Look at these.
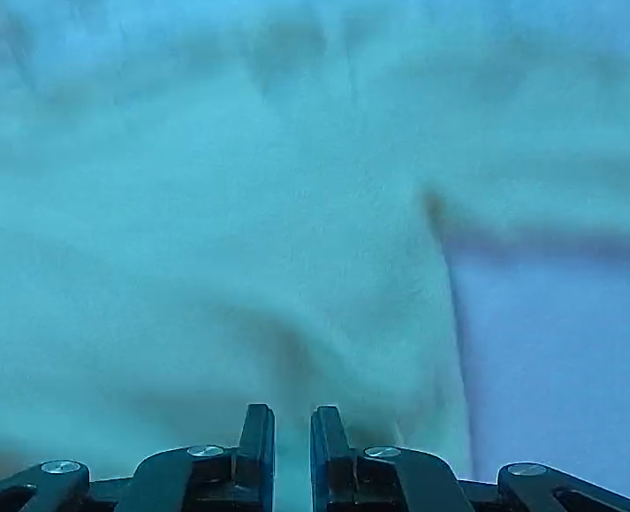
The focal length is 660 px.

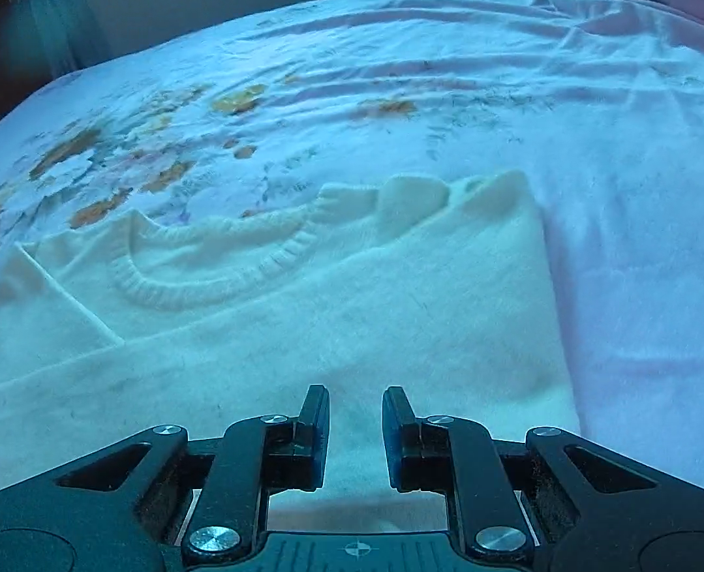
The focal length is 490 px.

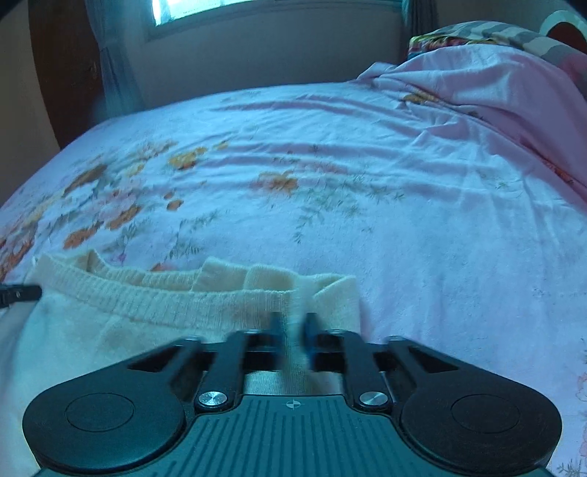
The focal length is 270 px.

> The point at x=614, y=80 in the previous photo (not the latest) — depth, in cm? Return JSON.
{"answer_cm": 36.1}
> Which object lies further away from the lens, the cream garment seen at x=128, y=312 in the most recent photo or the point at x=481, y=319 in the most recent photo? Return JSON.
{"answer": "cream garment seen at x=128, y=312 in the most recent photo"}
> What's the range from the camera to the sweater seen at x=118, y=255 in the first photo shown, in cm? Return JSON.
{"answer_cm": 24.4}
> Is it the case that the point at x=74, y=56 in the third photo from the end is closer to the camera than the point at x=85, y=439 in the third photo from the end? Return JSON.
{"answer": false}
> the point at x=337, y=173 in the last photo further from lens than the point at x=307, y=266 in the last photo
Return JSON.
{"answer": true}
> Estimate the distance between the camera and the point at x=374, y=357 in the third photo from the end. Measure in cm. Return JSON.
{"answer_cm": 19.8}
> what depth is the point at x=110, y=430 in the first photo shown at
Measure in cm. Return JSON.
{"answer_cm": 19.0}
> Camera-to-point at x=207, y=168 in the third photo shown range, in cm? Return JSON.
{"answer_cm": 36.2}
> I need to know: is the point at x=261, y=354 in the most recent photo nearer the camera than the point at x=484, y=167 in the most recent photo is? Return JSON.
{"answer": true}
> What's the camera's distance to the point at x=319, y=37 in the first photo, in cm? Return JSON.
{"answer_cm": 34.8}
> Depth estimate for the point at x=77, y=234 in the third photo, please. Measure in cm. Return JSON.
{"answer_cm": 28.3}
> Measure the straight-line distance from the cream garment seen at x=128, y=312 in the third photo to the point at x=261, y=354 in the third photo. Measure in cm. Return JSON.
{"answer_cm": 16.2}
